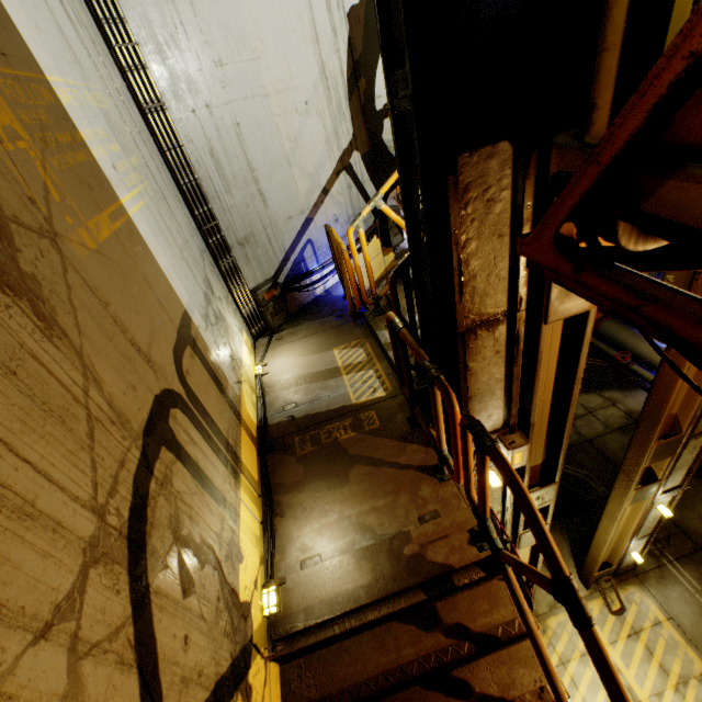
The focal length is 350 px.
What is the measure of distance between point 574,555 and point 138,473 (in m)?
9.20

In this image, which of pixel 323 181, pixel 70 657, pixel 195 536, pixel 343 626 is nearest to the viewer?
pixel 70 657

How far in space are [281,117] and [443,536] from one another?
240 inches

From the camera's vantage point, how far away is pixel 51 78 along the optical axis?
94.5 inches

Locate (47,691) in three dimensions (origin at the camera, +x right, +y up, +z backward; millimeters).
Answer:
(-951, -1068, -1101)

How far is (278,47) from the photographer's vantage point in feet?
17.0

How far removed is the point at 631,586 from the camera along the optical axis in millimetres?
7066

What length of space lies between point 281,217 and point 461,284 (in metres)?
4.44

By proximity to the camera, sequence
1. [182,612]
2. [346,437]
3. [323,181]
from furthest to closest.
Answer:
[323,181] > [346,437] > [182,612]

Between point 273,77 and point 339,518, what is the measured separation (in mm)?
6065

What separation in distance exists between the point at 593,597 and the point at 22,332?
32.1 ft

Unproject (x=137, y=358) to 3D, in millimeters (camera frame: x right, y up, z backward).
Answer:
(-1381, -46, -2271)

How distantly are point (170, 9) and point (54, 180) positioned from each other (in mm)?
3693

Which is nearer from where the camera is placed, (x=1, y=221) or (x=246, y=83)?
(x=1, y=221)

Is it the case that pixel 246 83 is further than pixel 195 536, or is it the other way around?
pixel 246 83

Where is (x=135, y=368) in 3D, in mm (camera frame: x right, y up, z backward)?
(-1356, -107, -2209)

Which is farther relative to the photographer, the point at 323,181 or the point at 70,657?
the point at 323,181

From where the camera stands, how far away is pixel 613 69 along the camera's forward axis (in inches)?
49.1

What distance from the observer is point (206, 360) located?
3518mm

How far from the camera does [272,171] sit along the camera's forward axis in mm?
5617

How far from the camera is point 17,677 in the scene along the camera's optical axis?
1034 millimetres

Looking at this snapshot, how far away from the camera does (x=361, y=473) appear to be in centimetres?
361

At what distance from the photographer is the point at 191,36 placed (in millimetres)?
4344
